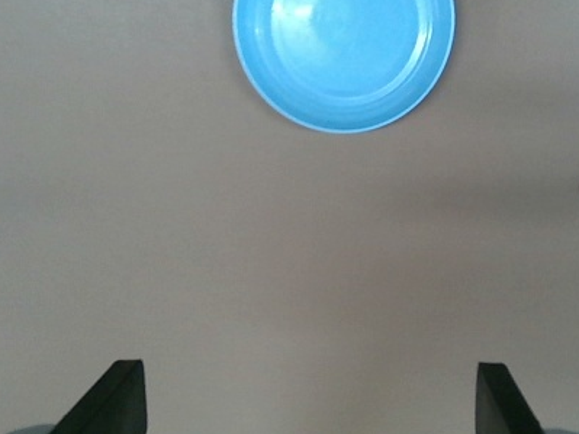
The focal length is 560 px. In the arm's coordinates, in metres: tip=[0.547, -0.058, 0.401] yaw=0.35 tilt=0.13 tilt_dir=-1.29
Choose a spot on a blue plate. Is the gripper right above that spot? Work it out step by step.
Blue plate: pixel (343, 19)
Spot straight below the gripper: (338, 156)
Gap right in the picture ≈ 0.008 m
Gap up in the picture ≈ 0.131 m
Picture right, in the arm's axes = (cos(yaw), sin(yaw)) = (cos(0.35), sin(0.35)) = (0.939, 0.343)
Picture up, in the arm's axes = (-sin(yaw), cos(yaw)) = (-0.343, 0.939)
Move = gap right × picture right + gap up × picture up = 0.008 × (0.939, 0.343) + 0.131 × (-0.343, 0.939) = (-0.037, 0.126) m
Target = tip + move = (0.547, -0.058) + (-0.037, 0.126) = (0.510, 0.068) m
Distance to move = √((-0.037)² + 0.126²) = 0.131 m
Lined up (within 0.02 m)? 0.131 ≥ 0.02, so no
